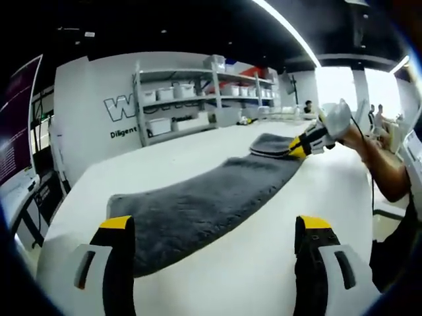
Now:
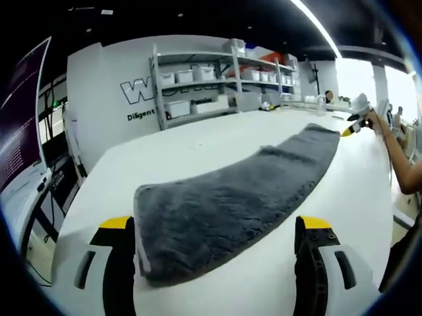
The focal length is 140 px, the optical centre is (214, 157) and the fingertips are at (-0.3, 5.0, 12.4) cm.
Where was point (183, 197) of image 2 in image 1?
[148, 205]
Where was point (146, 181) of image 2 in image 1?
[119, 191]
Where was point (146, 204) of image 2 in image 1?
[117, 210]
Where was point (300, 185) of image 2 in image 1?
[258, 191]
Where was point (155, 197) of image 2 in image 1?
[126, 205]
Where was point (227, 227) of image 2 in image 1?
[181, 229]
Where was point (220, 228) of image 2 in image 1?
[175, 230]
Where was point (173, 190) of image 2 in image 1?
[142, 199]
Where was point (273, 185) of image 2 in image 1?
[231, 192]
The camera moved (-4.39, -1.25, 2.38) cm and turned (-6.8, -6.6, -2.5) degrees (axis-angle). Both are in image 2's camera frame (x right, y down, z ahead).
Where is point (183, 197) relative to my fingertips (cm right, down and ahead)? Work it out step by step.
Same point in image 1: (148, 205)
Lens distortion: too large to triangulate
Estimated depth ≈ 22.7 cm
Right of the camera ≈ -5.1 cm
Down from the camera ≈ 6.8 cm
From the fingertips = (right, down, depth) - fingertips = (-5.1, 6.8, 22.7) - (-0.3, 5.0, 12.4) = (-4.8, 1.8, 10.3) cm
Would closing now pinch that exact spot? no
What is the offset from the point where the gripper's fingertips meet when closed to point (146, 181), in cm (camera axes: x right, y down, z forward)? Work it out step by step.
Same point in image 1: (119, 191)
Lens distortion: too large to triangulate
Estimated depth ≈ 31.2 cm
Right of the camera ≈ -16.6 cm
Down from the camera ≈ 5.7 cm
From the fingertips = (right, down, depth) - fingertips = (-16.6, 5.7, 31.2) - (-0.3, 5.0, 12.4) = (-16.3, 0.7, 18.8) cm
Would closing now pinch that exact spot? no
